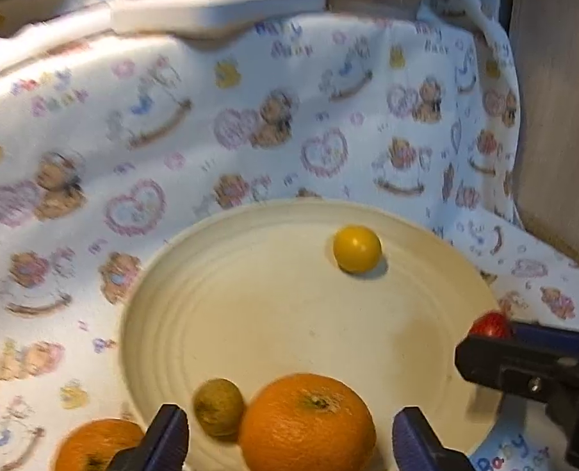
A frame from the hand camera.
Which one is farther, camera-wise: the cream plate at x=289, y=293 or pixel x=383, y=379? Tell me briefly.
Farther: the cream plate at x=289, y=293

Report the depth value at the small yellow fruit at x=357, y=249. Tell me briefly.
Its depth is about 230 millimetres.

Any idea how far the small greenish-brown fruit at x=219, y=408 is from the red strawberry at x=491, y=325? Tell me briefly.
115 millimetres or so.

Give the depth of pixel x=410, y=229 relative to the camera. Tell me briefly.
245 millimetres, roughly.

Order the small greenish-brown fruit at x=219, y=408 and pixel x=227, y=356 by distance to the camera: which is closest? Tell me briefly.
The nearer one is the small greenish-brown fruit at x=219, y=408.

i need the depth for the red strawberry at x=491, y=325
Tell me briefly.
The depth is 138 millimetres.

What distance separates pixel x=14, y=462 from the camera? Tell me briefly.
I'd estimate 136 millimetres.

